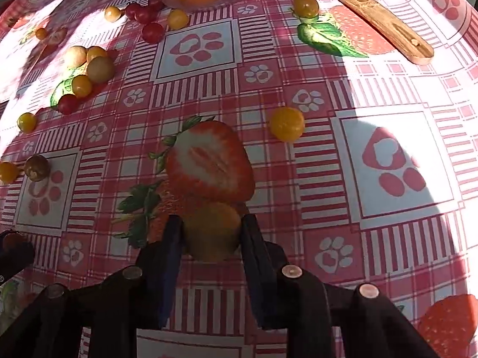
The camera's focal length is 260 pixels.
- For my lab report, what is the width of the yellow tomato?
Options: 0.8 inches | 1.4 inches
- 0.8 inches
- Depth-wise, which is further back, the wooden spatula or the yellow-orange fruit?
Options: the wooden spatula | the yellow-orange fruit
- the wooden spatula
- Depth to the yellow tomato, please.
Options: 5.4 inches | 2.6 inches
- 5.4 inches
